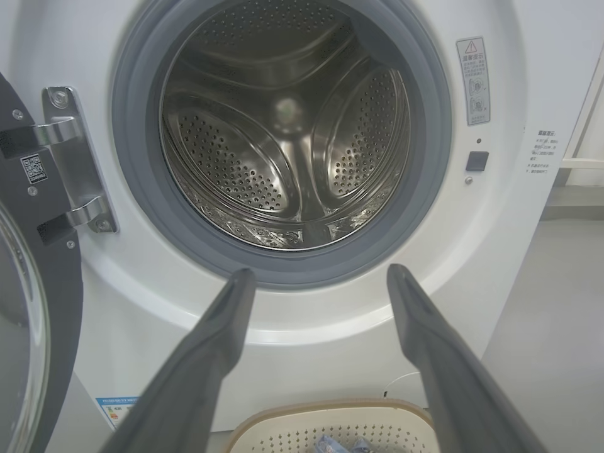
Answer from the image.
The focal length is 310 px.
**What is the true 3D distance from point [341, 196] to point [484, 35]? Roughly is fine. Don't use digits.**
eighteen inches

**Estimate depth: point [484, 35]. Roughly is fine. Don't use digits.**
eleven inches

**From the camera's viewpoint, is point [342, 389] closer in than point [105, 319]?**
no

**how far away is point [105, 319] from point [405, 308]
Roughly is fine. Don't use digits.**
sixteen inches

